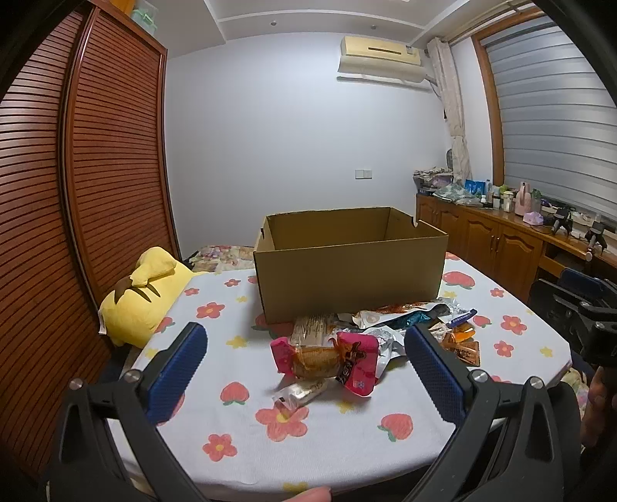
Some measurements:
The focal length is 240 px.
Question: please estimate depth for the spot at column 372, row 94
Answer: ~1.833 m

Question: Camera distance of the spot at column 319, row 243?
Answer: ~0.553 m

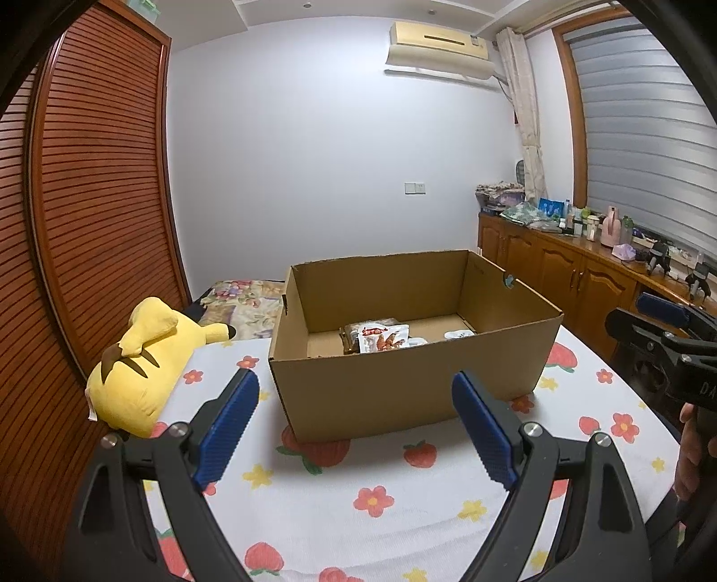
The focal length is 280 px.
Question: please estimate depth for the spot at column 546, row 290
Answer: ~1.397 m

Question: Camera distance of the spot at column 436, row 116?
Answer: ~1.752 m

